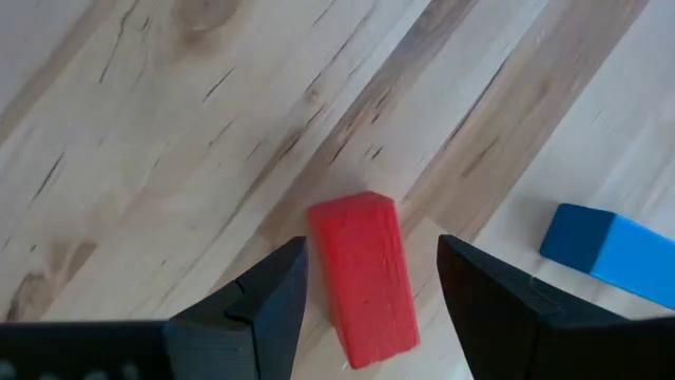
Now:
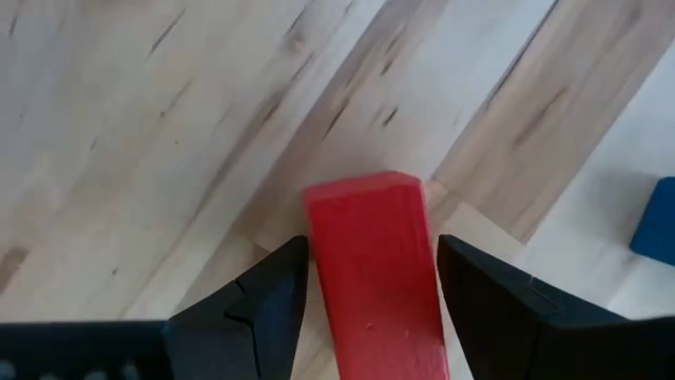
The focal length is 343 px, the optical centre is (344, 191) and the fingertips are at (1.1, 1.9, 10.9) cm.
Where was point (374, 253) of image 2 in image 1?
[366, 251]
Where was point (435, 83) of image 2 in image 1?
[409, 131]
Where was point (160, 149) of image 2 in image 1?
[207, 169]
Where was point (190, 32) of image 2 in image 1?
[237, 83]
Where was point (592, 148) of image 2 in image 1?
[515, 181]
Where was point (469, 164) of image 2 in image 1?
[431, 189]
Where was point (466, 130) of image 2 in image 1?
[429, 165]
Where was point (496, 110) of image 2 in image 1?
[450, 151]
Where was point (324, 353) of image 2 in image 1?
[323, 324]
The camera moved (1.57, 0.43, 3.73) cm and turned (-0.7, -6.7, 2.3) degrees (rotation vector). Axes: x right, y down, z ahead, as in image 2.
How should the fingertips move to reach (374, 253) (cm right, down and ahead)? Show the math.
Same point in image 1: (366, 251)
Lens distortion: small
Without the rotation = (366, 251) rotated by (0.7, 6.7, -2.3) degrees = (409, 246)
Parallax in x = 409 - 374 = 35 px
Pixels from centre = 409 - 344 = 65 px
Depth = (focal length · move right - pixels from centre · move ahead) / parallax = (343 · 1.57 - 65 · 3.73) / 35 = (538.51 - 242.45) / 35 = 296.06 / 35 = 8.5 cm
Right of the camera = (x - centre x) · depth / focal length = (374 - 344) · 8.5 / 343 = 0.7 cm
Down from the camera = (y - centre y) · depth / focal length = (253 - 191) · 8.5 / 343 = 1.5 cm
Offset = (right, down, depth) - fingertips = (0.7, 1.5, 8.5) - (1.1, 1.9, 10.9) = (-0.4, -0.4, -2.4) cm
Would the fingertips close on that exact spot? maybe
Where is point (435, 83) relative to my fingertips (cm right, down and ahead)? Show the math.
Same point in image 1: (409, 131)
Lens distortion: small
Without the rotation = (409, 131) rotated by (0.7, 6.7, -2.3) degrees = (449, 121)
Parallax in y = 121 - 83 = 38 px
Pixels from centre = 121 - 191 = -70 px
Depth = (focal length · move down - pixels from centre · move ahead) / parallax = (343 · 0.43 - (-70) · 3.73) / 38 = (147.49 - (-261.1)) / 38 = 408.59 / 38 = 10.8 cm
Right of the camera = (x - centre x) · depth / focal length = (435 - 344) · 10.8 / 343 = 2.9 cm
Down from the camera = (y - centre y) · depth / focal length = (83 - 191) · 10.8 / 343 = -3.4 cm
Offset = (right, down, depth) - fingertips = (2.9, -3.4, 10.8) - (1.1, 1.9, 10.9) = (1.8, -5.3, -0.1) cm
Would the fingertips close on that exact spot? no
